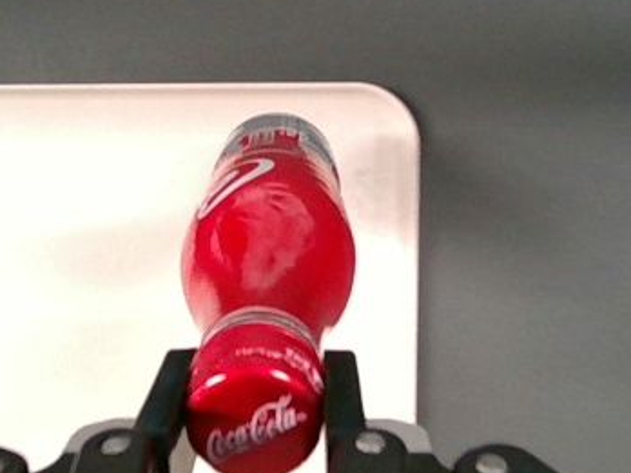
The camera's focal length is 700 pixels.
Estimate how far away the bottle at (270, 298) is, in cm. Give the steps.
Physical span ≈ 4.3 cm
Edges: (185, 298), (349, 298)
Span in the image = 349 - 185 = 164 px
Distance = focal length · physical span / span in the image = 700 · 4.3 / 164 = 18.4 cm
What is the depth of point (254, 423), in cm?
12.5
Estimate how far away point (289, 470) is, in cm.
12.9
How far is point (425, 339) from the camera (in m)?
0.394
